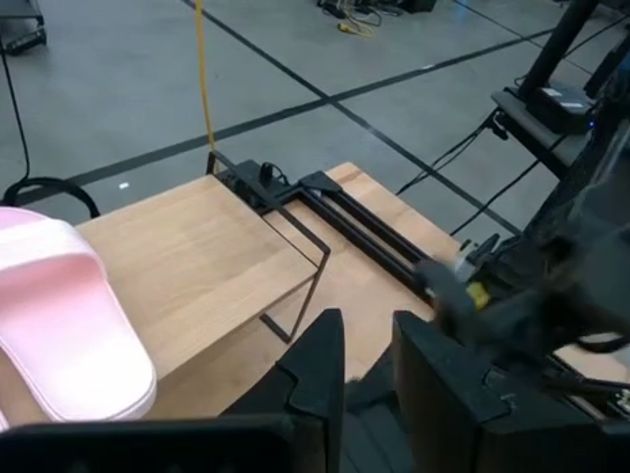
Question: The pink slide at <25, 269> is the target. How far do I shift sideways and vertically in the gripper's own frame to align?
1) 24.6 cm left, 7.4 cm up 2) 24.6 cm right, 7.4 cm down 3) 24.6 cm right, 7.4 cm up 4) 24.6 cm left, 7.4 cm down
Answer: 4)

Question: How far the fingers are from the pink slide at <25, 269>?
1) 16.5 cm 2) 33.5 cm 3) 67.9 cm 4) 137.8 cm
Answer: 2)

